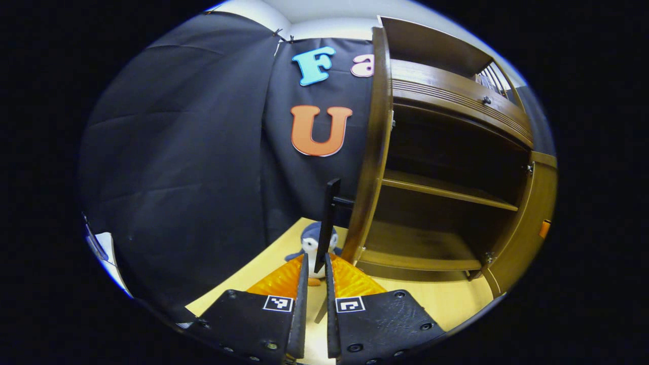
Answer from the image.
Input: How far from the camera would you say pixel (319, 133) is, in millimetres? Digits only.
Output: 786
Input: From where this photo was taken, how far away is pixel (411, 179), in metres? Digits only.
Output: 0.417
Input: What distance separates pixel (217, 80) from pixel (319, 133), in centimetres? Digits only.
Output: 57.8
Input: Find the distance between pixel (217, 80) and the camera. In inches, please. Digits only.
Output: 16.5
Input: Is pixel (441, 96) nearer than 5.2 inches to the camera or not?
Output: Nope.
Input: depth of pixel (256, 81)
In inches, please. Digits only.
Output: 22.9
